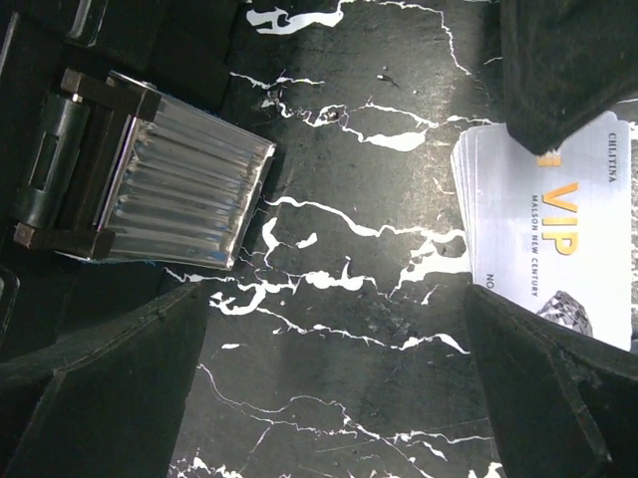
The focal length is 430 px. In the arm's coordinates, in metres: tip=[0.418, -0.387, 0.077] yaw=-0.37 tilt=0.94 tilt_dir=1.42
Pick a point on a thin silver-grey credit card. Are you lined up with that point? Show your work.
Thin silver-grey credit card: pixel (545, 203)
Going straight down, the gripper lands at: (369, 284)
Error right in the picture ~ 0.073 m
Error up in the picture ~ 0.033 m
Picture right, in the arm's axes = (cos(yaw), sin(yaw)) = (cos(-0.37), sin(-0.37)) = (0.932, -0.362)
Picture up, in the arm's axes = (-sin(yaw), cos(yaw)) = (0.362, 0.932)
Move = error right * picture right + error up * picture up = 0.073 * (0.932, -0.362) + 0.033 * (0.362, 0.932) = (0.080, 0.004) m
Goal = tip + move = (0.418, -0.387) + (0.080, 0.004) = (0.498, -0.383) m
Distance to move = sqrt(0.080**2 + 0.004**2) = 0.080 m
Lined up (within 0.02 m)? 0.080 >= 0.02, so no
